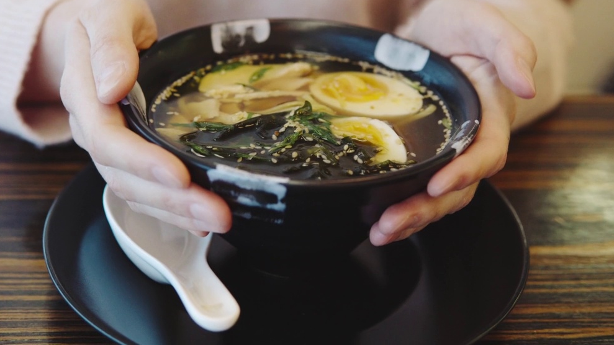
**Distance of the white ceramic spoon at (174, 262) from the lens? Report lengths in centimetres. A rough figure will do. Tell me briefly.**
36 centimetres or so.

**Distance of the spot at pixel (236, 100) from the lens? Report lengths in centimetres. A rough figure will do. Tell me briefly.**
43 centimetres or so.

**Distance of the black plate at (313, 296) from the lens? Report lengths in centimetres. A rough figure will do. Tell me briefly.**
36 centimetres or so.

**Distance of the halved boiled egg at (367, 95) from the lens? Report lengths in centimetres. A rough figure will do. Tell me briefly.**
44 centimetres or so.

